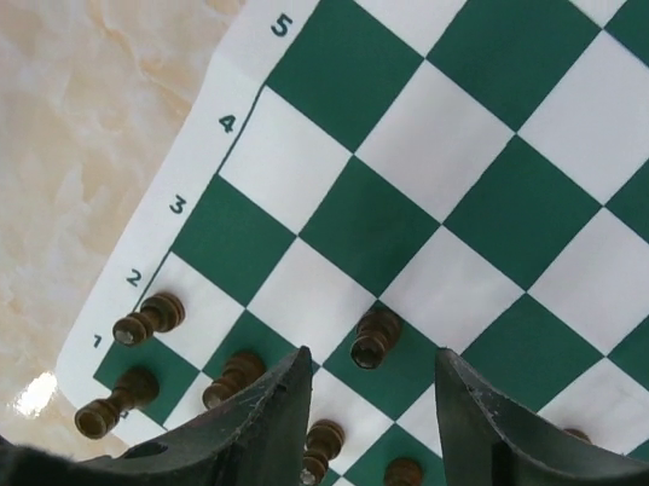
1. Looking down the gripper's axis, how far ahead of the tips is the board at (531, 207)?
4.1 cm
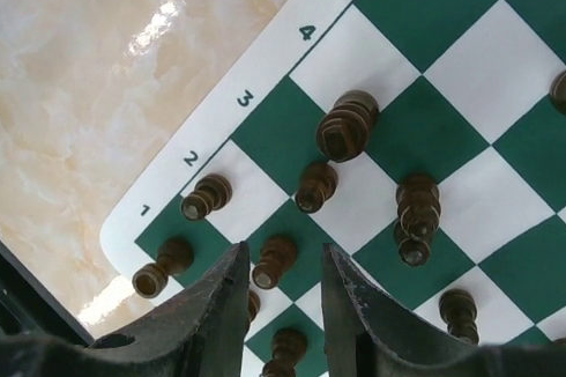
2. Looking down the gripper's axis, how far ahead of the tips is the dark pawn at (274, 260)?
1.8 cm
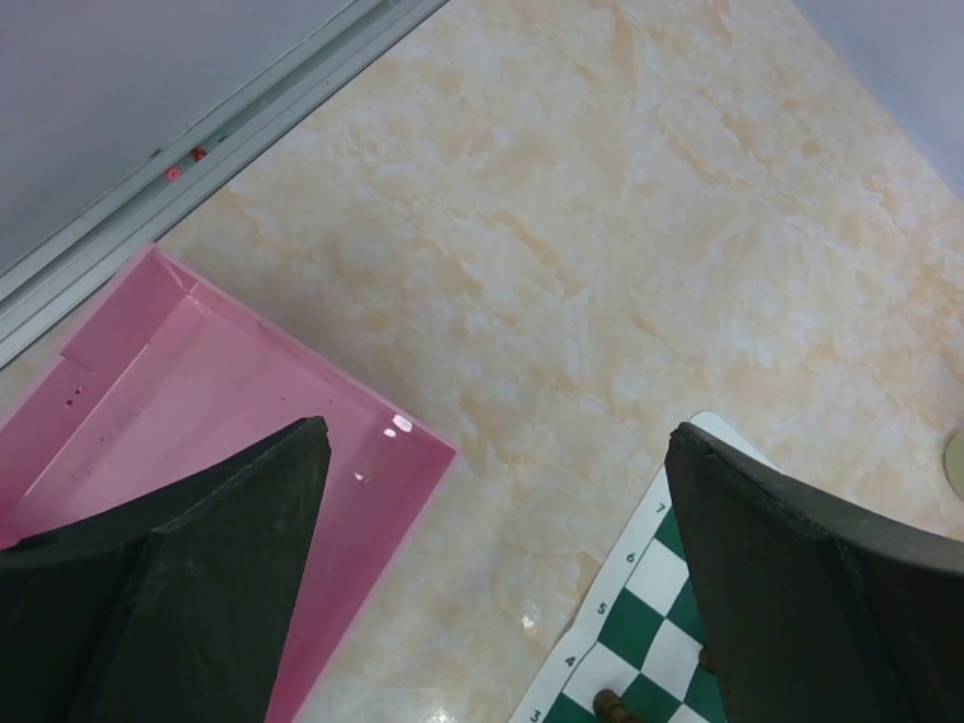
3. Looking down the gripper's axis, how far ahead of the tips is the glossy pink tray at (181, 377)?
11.1 cm
